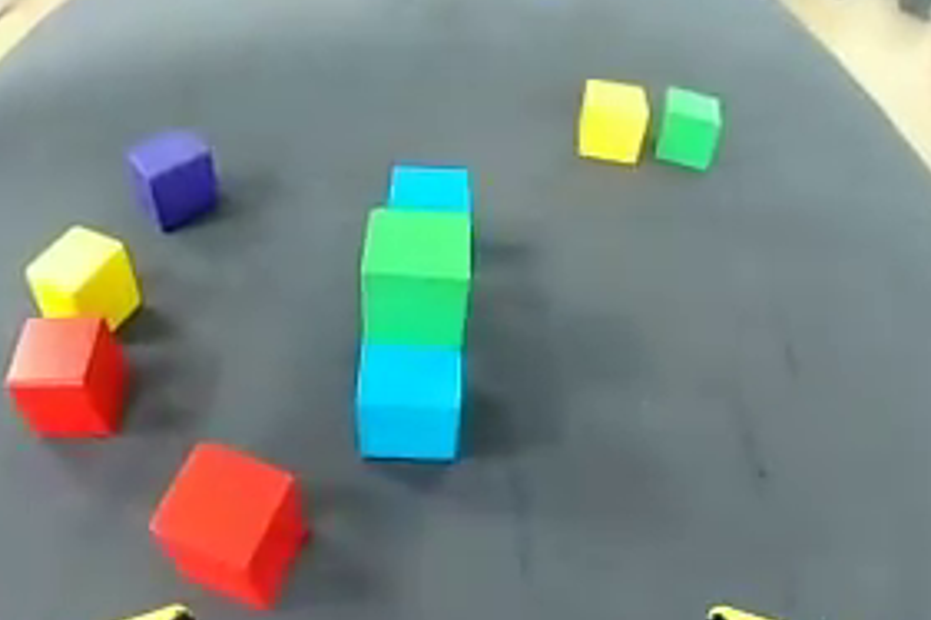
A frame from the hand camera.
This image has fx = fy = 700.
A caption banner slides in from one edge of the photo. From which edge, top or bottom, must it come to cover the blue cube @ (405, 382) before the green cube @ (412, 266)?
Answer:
bottom
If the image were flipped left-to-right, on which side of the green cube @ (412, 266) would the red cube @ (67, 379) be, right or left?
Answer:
right
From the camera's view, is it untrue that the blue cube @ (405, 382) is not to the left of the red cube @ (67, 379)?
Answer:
no
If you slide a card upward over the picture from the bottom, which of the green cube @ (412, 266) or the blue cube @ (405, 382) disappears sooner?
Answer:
the blue cube
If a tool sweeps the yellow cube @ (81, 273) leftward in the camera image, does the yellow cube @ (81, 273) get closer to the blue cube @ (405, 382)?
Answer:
no
